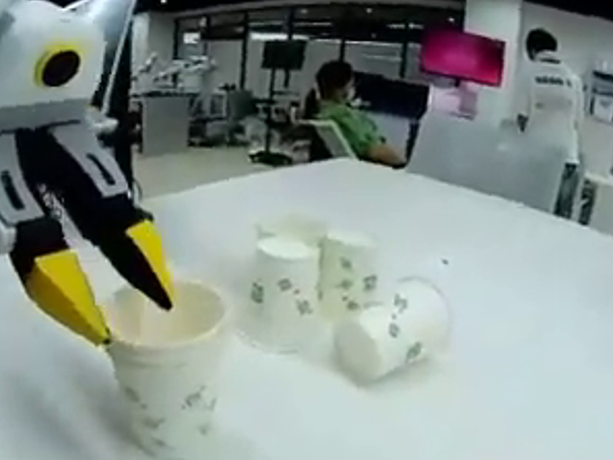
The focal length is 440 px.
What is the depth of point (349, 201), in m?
0.849
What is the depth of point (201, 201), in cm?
78.6
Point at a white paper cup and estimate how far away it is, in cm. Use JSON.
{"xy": [166, 353], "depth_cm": 21.3}
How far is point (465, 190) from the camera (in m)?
1.066
